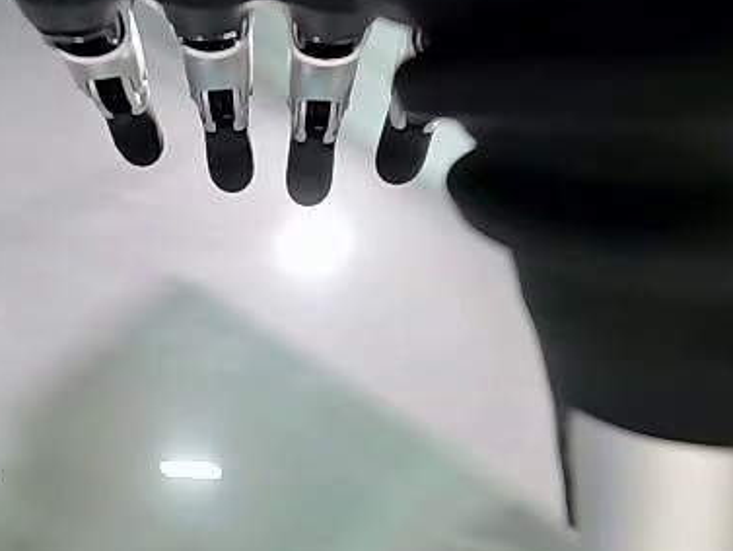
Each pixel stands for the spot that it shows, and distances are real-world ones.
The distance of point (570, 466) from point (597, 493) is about 0.6 cm.
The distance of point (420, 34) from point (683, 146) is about 2.5 cm.
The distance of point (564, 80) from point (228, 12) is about 4.4 cm.
